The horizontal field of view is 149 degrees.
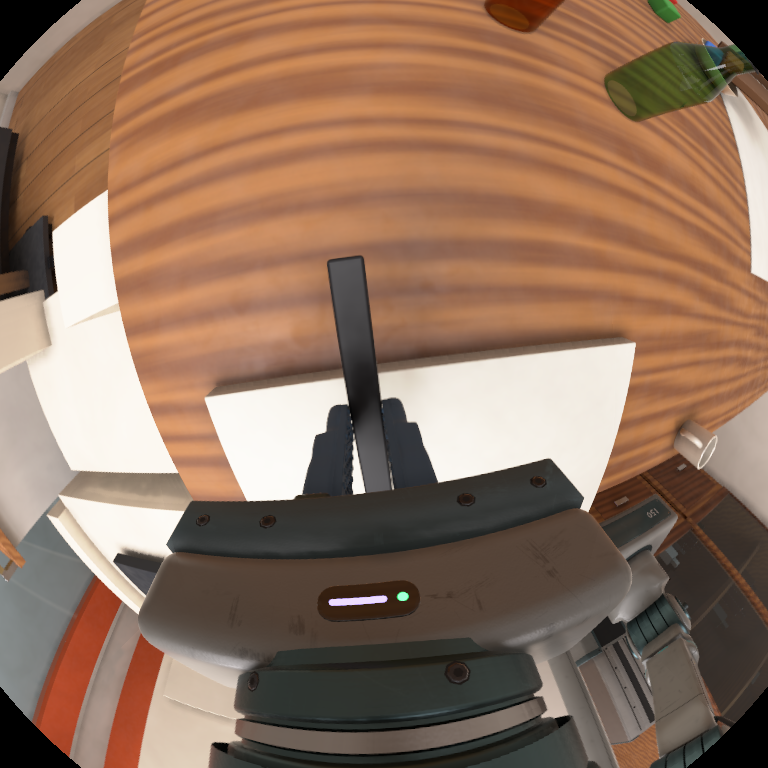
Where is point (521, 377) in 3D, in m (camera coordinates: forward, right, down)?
(0.246, 0.124, -0.006)

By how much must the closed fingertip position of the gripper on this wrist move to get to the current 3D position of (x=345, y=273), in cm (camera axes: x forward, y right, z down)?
(-3.1, -0.9, -7.0)

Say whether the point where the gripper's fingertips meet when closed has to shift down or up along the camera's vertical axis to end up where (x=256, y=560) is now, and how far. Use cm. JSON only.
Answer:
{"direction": "down", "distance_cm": 2.2}

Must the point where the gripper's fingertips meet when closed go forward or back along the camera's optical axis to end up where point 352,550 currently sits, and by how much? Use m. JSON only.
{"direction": "back", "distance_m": 0.106}

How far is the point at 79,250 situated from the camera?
0.189 meters

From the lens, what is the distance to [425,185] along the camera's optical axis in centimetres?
20.2

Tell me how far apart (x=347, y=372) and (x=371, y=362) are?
0.013m

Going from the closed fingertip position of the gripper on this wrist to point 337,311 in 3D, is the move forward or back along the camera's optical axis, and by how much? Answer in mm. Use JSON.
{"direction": "back", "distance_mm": 25}

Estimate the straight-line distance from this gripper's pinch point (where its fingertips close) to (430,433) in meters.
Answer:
0.113

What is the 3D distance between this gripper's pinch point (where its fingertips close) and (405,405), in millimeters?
88

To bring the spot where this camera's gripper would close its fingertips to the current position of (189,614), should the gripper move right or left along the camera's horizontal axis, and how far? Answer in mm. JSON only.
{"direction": "left", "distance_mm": 30}

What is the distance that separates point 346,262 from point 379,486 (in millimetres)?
132

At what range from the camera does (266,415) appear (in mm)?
240

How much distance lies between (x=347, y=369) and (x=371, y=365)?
0.041 ft

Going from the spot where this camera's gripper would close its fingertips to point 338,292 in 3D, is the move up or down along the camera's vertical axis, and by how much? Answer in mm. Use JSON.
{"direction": "up", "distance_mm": 62}

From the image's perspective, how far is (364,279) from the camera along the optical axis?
0.133 meters

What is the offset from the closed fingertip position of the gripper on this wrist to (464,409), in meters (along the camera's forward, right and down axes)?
(0.091, 0.081, 0.004)

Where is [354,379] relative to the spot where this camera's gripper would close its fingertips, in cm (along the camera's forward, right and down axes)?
(-1.1, -0.6, -2.1)

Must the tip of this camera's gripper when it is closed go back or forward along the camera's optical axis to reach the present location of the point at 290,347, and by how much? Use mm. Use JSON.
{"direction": "forward", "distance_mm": 82}

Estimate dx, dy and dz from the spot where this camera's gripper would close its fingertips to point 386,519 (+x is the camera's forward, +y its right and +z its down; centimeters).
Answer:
(-9.8, 1.0, 1.4)
